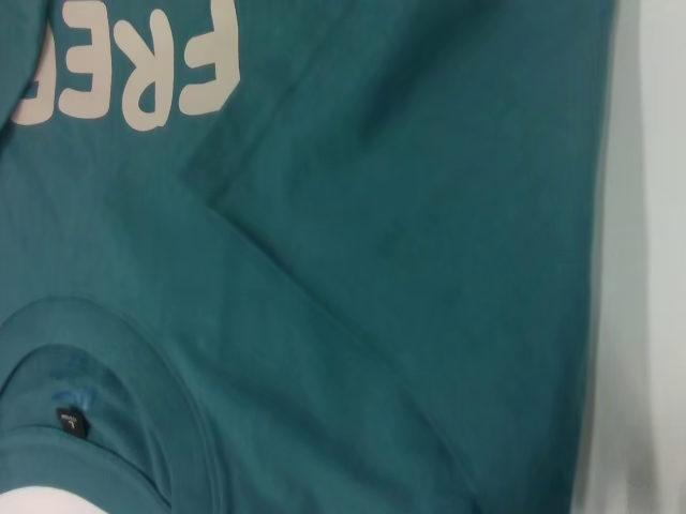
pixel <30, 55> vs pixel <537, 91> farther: pixel <30, 55>
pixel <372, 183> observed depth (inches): 9.5
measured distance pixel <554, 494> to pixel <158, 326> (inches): 7.1
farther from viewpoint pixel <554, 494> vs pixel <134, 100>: pixel <134, 100>
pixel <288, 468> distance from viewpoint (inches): 10.2
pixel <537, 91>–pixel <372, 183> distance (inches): 2.6
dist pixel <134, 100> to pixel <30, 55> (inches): 3.2
